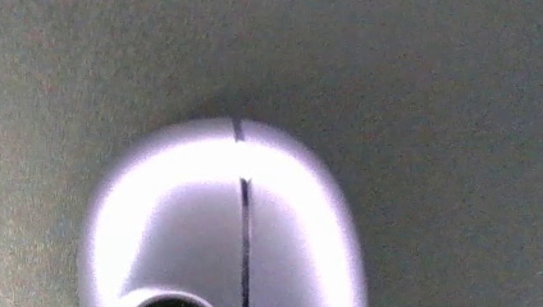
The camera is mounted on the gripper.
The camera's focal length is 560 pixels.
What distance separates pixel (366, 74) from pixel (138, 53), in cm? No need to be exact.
4 centimeters

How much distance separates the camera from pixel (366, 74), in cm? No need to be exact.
11 centimeters

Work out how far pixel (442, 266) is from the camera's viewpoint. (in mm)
119 millimeters

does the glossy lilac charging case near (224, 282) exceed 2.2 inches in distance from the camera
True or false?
true

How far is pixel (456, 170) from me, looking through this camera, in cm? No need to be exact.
12 centimeters

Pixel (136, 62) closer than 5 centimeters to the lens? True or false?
false

